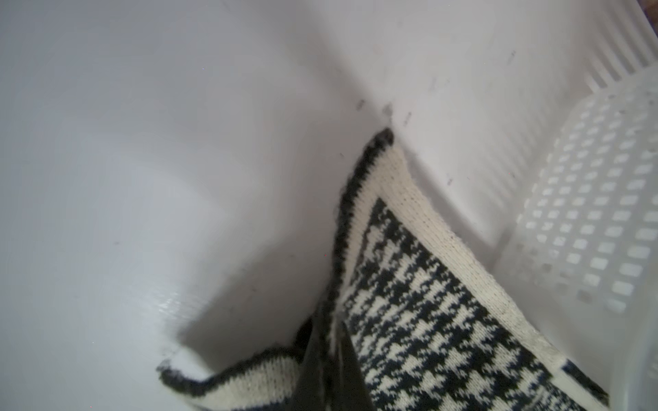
(1) Of pixel (301, 319) and pixel (509, 82), which lies nearer to the camera? Reply in plain English.
Solution: Going with pixel (301, 319).
(2) Of pixel (222, 101) and pixel (473, 103), which lies nearer to the camera? Reply in plain English.
Solution: Going with pixel (222, 101).
(3) Along the viewing direction, how far away is pixel (294, 27) (cm)? Reply in plain English.
Solution: Somewhere near 15.1 centimetres.
(4) Let me know the depth of pixel (149, 97). (in cm) Reply in plain English.
Solution: I'd say 13.4 centimetres.
(5) Distance of pixel (149, 97) relative to pixel (222, 101) (cm)? Reply in plain English.
Solution: Around 4.0 centimetres.
(6) Pixel (197, 274) — depth (cm)? Reply in plain English.
Solution: I'd estimate 14.9 centimetres.
